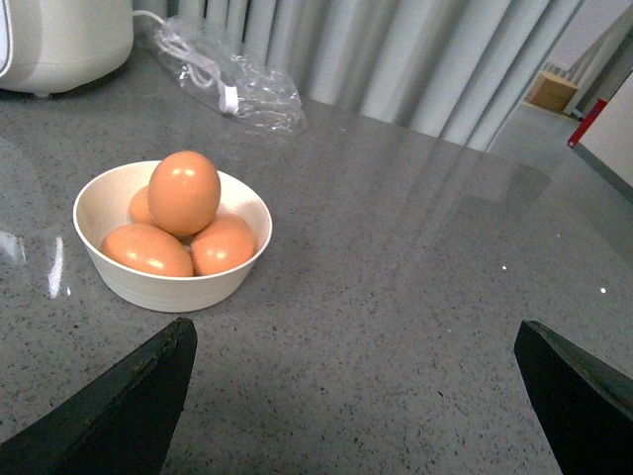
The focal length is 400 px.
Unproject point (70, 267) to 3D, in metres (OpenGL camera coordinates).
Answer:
(-0.157, -0.016, -0.250)

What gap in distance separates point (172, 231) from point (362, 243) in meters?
0.18

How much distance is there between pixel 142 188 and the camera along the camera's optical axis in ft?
0.90

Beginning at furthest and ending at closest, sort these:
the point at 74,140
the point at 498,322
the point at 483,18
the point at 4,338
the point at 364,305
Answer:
the point at 483,18 → the point at 74,140 → the point at 498,322 → the point at 364,305 → the point at 4,338

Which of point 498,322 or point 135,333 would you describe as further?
point 498,322

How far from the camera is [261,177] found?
40.2 cm

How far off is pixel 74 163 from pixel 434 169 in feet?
1.42

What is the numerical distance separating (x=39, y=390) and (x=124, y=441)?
16.0 centimetres

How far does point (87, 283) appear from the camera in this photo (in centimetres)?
24.4

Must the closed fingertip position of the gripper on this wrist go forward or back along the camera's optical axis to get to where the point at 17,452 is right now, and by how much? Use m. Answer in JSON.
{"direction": "back", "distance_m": 0.042}

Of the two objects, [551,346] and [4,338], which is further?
[4,338]

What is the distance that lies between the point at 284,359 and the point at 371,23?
1.763 feet

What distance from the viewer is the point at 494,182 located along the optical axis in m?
0.58

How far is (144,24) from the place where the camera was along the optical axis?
1.816ft

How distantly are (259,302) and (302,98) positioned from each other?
1.460 ft

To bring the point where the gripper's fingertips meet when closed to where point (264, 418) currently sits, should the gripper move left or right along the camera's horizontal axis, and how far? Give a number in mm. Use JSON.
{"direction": "left", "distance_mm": 36}

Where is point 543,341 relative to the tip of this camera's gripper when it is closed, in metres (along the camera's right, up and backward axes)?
(0.044, 0.000, 0.011)

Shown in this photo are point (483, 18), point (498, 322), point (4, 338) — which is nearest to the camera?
point (4, 338)

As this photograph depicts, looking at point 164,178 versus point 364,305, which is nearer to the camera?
point 164,178

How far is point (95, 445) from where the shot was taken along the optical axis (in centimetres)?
6.3

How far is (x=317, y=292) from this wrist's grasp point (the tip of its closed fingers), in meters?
0.20

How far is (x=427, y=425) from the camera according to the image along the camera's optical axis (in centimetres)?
23.7

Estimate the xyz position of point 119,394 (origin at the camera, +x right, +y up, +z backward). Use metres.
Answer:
(-0.036, -0.027, -0.070)

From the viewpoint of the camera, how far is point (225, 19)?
0.56 meters

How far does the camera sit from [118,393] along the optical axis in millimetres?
71

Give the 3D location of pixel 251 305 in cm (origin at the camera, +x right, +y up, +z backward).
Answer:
(-4.4, -4.3, -26.8)

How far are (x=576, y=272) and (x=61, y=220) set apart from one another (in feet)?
1.66
